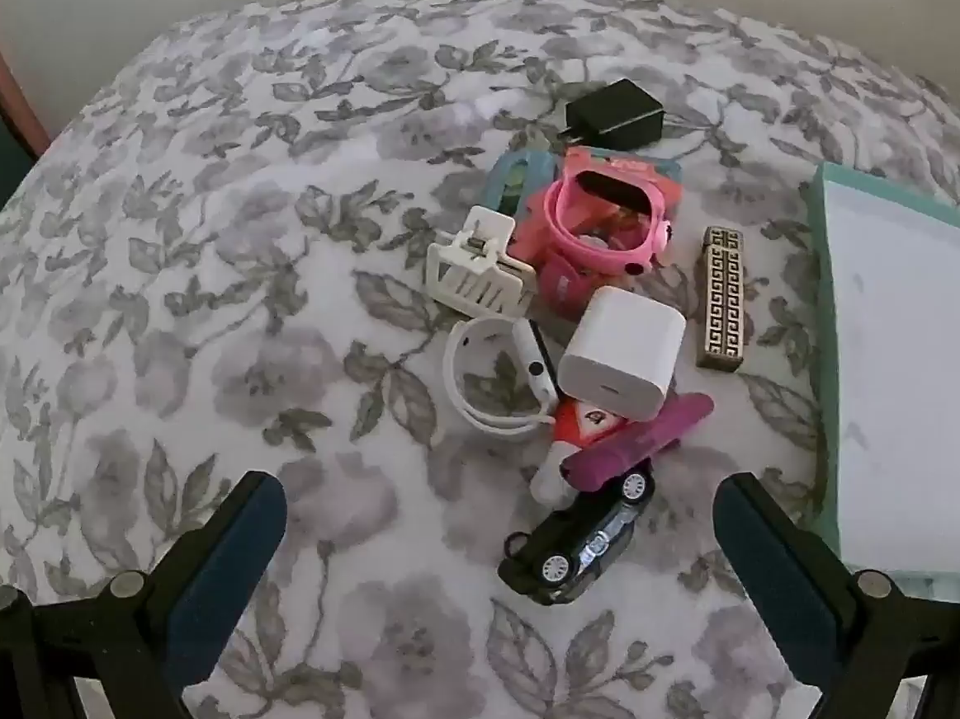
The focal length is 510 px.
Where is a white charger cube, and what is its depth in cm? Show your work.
Location: (620, 358)
Edges: (601, 408), (643, 296)
Apparent size = sqrt((643 - 601)^2 + (408 - 296)^2) = 120 px
Real size: about 4.9 cm
Distance = focal length * real size / apparent size = 510 * 4.9 / 120 = 20.8 cm
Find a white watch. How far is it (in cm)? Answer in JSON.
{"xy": [532, 358], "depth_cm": 21.0}
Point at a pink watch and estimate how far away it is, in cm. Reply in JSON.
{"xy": [597, 180], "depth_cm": 23.8}
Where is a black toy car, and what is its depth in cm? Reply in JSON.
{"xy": [550, 563], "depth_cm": 16.7}
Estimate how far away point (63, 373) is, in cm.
26.9
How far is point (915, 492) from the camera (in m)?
0.183
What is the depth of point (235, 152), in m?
0.359
